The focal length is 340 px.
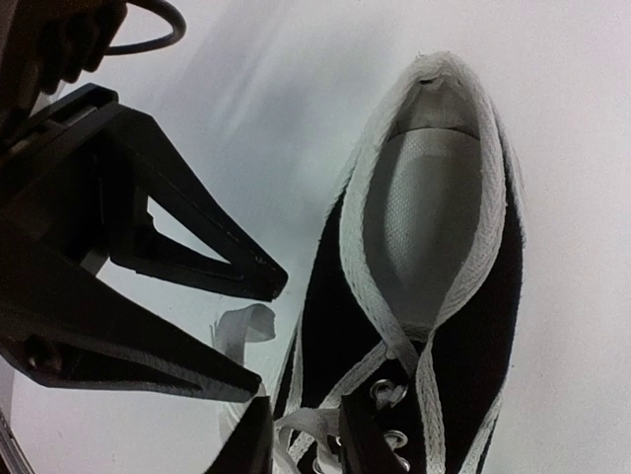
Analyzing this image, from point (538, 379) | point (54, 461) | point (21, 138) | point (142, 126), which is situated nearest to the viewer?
point (21, 138)

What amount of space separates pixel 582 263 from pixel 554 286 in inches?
0.75

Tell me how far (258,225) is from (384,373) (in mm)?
122

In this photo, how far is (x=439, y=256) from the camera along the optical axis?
150 millimetres

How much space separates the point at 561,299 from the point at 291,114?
0.185 meters

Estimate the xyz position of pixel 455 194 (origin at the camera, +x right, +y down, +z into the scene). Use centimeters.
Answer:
(7.1, -2.1, 15.1)

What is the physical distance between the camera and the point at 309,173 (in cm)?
19.0

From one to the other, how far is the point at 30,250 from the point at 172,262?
2.64 inches

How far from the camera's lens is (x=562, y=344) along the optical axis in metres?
0.119

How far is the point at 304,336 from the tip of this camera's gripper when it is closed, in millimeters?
27

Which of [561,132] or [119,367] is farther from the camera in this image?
[561,132]

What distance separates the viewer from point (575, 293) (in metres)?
0.122

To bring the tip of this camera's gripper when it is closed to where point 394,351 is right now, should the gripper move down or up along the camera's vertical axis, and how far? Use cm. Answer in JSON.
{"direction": "up", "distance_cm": 1.9}

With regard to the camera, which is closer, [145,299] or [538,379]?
[538,379]

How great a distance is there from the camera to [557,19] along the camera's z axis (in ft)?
0.492

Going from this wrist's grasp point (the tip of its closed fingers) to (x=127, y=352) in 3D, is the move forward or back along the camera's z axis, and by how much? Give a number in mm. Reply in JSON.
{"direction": "back", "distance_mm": 26}

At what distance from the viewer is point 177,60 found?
27.7cm

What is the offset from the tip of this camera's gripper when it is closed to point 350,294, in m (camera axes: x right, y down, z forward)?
(0.014, -0.035, 0.009)

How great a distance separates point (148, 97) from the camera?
0.279 metres

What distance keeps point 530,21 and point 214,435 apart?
328 millimetres

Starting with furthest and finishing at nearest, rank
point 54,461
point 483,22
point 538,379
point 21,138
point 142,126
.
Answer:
point 54,461, point 483,22, point 538,379, point 142,126, point 21,138

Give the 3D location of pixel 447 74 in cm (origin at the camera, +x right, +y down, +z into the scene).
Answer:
(3.8, -4.4, 8.0)

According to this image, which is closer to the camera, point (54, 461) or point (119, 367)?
point (119, 367)

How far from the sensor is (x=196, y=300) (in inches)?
7.81

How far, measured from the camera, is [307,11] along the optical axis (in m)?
0.229

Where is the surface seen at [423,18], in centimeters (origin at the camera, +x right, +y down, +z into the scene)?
(7.8, -14.8, 18.8)

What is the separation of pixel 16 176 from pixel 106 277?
0.654 feet
